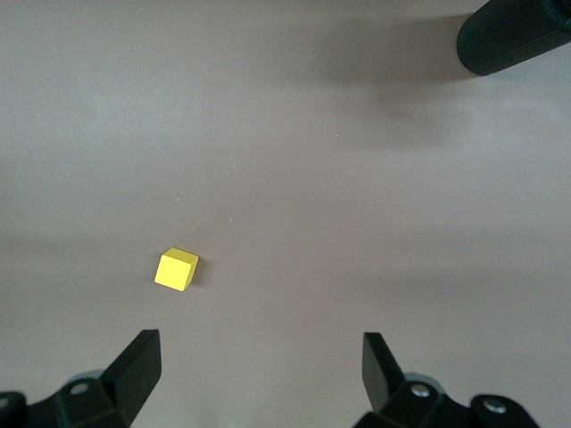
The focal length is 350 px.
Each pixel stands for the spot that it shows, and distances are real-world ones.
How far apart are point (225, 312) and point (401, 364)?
0.337 metres

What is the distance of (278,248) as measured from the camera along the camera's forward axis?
0.596 meters

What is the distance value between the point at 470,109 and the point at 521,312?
371 millimetres

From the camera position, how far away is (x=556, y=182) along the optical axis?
0.570 m

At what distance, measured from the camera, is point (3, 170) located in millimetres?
579

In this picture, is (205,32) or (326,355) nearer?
(205,32)

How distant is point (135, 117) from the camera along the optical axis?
56.1 cm

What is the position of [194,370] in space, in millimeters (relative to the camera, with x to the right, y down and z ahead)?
(-173, 289, 640)

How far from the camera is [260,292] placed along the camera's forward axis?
0.611 meters

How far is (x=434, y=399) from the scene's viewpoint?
3.98 inches

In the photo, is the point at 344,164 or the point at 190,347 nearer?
the point at 344,164

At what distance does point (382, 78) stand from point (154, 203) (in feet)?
1.399

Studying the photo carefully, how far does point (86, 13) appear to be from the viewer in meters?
0.535

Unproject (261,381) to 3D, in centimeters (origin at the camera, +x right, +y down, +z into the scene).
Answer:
(-4.8, 31.0, 64.1)

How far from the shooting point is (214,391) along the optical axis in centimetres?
64.7

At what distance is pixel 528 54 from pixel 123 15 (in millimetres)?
580

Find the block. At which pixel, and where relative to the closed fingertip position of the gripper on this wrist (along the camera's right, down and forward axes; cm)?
(176, 268), offset (-16.8, 2.6, 38.9)

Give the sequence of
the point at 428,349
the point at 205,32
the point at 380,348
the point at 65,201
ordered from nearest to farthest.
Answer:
the point at 380,348, the point at 205,32, the point at 65,201, the point at 428,349
